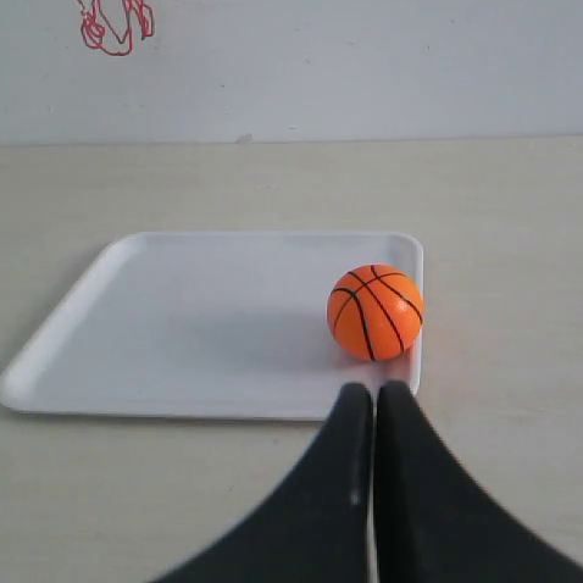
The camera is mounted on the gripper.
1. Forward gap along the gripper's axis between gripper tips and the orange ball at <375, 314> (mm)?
Around 215 millimeters to go.
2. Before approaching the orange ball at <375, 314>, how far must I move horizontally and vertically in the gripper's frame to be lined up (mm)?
It's 1 millimeter right and 76 millimeters down.
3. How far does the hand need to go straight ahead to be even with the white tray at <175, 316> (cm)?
29.8 centimeters ahead.
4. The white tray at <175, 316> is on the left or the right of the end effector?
left
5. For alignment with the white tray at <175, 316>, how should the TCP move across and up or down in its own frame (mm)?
Move the gripper 144 millimeters left and 116 millimeters down.
